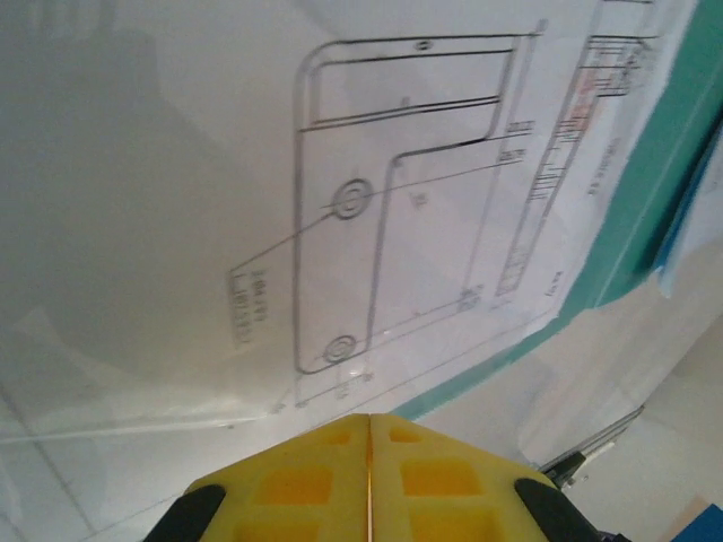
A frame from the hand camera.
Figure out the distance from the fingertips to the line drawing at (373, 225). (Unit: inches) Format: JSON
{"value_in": 1.7}
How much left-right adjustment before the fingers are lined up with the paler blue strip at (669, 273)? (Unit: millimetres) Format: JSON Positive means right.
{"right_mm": 168}
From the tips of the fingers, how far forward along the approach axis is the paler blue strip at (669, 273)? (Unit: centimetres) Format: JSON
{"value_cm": 15.1}
